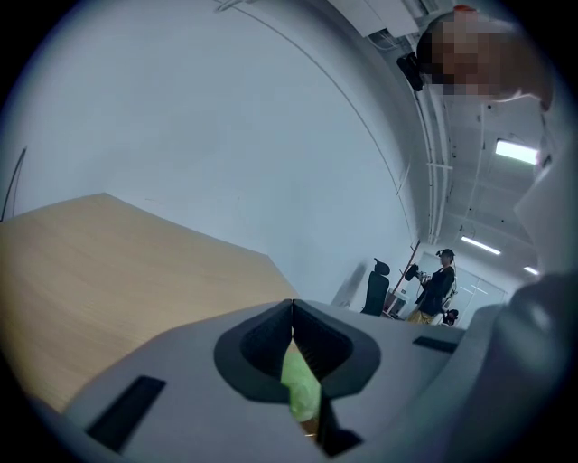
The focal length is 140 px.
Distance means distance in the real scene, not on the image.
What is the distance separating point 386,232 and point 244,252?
6.398 ft

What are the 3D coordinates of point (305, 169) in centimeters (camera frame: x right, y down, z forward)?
(10.5, -39.8, 82.3)

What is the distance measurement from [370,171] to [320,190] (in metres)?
0.669

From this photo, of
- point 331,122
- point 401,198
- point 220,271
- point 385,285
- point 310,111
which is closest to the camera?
point 220,271

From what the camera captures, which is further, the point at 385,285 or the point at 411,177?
the point at 411,177

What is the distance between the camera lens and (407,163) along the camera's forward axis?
1528 millimetres

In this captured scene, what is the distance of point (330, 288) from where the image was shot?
1437 mm

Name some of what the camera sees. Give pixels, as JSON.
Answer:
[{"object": "vegetable", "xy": [301, 388]}, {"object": "person", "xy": [439, 279]}]

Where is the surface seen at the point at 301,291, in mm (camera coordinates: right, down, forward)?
(110, 554, 1201)

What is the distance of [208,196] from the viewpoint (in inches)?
24.35

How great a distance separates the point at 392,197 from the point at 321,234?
4.166 feet

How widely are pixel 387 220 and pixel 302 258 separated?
1.412 m

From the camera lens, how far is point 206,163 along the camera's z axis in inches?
22.08

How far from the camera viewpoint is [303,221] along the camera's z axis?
950 millimetres

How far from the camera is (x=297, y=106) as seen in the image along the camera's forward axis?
0.650m

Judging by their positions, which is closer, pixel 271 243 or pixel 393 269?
pixel 271 243

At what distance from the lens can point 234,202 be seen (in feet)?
2.269

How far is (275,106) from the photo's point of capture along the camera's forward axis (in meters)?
0.601
